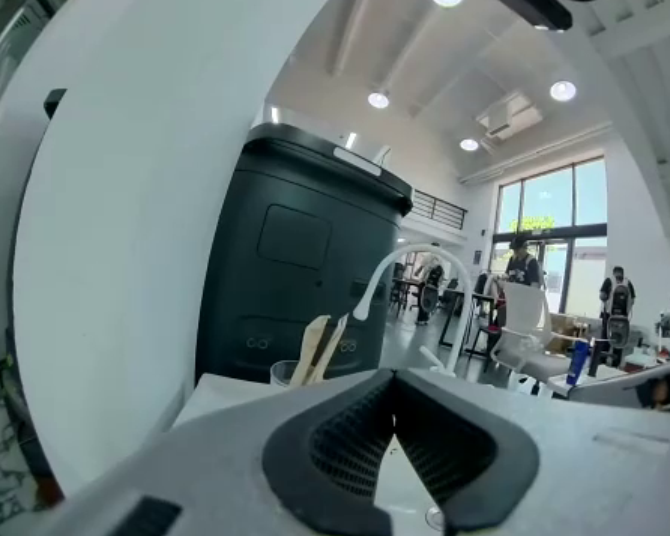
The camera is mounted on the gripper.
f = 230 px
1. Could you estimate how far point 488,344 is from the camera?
around 2033 mm
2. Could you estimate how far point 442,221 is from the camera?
around 6093 mm
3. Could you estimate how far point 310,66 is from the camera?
around 4560 mm
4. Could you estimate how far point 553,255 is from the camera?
around 3717 mm
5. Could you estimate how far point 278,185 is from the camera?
around 507 mm
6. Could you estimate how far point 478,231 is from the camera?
around 5641 mm
